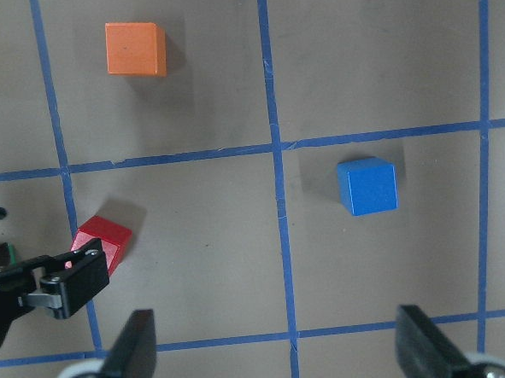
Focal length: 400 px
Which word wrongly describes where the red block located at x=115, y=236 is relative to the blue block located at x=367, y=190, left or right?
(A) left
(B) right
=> (B) right
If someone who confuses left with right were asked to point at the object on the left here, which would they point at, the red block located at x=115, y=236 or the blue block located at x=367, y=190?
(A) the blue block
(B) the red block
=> (A) the blue block
